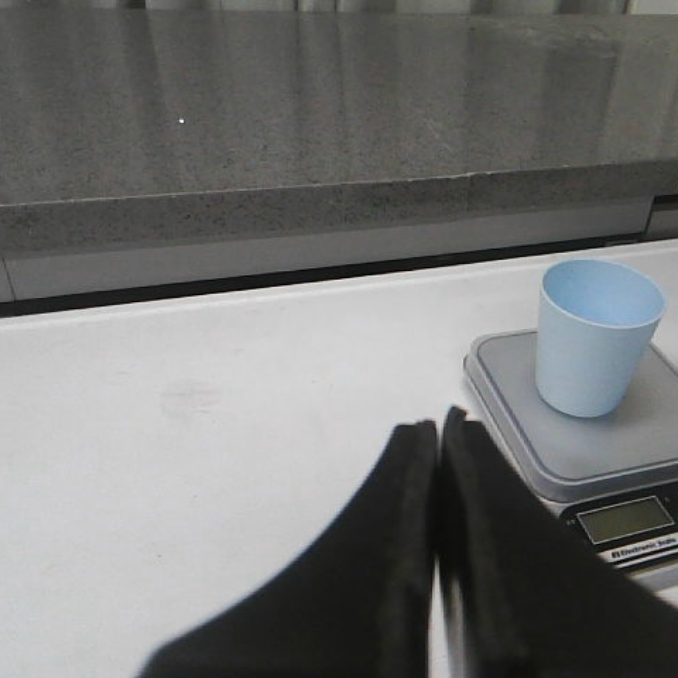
the cup at pixel [601, 307] end-to-end length ... 9.9 cm
the scale at pixel [649, 479] depth (from camera) ... 42.5 cm
the cup at pixel [601, 307] measured width ... 6.6 cm
